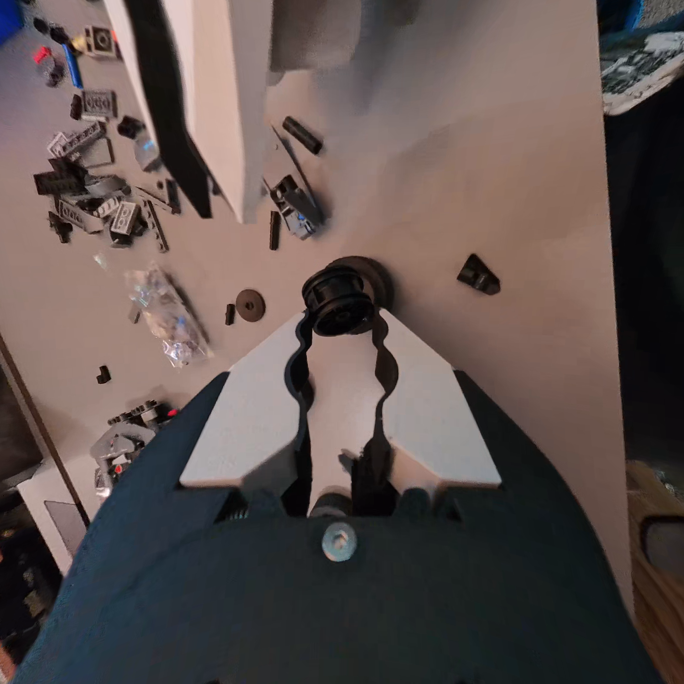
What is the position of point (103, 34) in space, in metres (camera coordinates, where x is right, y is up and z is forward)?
(-0.156, 0.201, 0.188)

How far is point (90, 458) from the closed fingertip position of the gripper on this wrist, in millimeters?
401

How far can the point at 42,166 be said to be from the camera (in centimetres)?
24.7

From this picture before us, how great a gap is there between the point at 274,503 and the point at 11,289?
0.442 metres

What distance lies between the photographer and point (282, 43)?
7.7cm

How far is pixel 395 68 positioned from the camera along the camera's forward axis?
0.467 ft

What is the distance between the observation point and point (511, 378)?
16.1 centimetres

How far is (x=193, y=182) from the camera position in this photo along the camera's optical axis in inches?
4.17

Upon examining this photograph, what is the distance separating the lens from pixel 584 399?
15.1cm

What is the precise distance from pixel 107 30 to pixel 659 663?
96.6cm

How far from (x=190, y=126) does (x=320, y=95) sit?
0.378ft

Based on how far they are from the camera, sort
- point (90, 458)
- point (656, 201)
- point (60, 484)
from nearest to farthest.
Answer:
1. point (656, 201)
2. point (90, 458)
3. point (60, 484)

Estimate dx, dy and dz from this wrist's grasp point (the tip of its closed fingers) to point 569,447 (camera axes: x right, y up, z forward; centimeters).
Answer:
(12.6, -7.4, 0.8)

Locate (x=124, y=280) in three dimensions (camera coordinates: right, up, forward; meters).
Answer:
(-0.189, 0.053, 0.249)

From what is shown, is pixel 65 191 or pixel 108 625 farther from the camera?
pixel 65 191

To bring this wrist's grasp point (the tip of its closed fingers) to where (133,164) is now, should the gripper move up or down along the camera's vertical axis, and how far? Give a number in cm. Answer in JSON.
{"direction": "up", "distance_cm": 11.6}

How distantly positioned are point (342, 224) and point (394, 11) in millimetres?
97

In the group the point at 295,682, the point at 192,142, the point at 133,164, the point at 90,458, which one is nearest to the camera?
the point at 295,682

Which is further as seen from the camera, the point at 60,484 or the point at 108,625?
the point at 60,484

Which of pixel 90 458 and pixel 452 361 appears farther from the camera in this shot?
pixel 90 458

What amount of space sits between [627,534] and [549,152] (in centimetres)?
20.7

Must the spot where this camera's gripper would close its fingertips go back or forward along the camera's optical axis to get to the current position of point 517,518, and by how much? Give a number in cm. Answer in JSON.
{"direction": "back", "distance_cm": 9.6}

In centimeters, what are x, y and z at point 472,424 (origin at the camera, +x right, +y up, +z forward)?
(3.4, -2.2, 7.5)

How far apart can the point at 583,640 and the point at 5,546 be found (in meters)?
2.168

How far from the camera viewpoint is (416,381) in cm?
8.9

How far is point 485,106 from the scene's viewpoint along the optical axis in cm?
13.4

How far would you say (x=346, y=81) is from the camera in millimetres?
151
